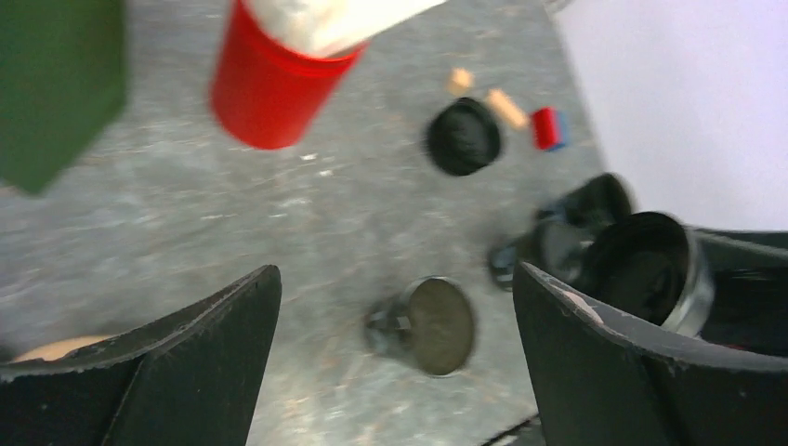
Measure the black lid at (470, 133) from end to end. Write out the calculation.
Actual size ≈ 10.0 cm
Edge pixels: (434, 160), (493, 117)
Apparent size = √((493 - 434)² + (160 - 117)²) = 73 px
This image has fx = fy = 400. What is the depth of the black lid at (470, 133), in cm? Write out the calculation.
Distance from the camera = focal length × actual size / apparent size = 400 × 10.0 / 73 = 54.8 cm
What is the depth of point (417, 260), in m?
0.475
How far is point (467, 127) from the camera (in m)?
0.512
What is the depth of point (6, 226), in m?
0.291
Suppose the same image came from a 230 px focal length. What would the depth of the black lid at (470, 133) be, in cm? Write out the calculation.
Distance from the camera = focal length × actual size / apparent size = 230 × 10.0 / 73 = 31.5 cm
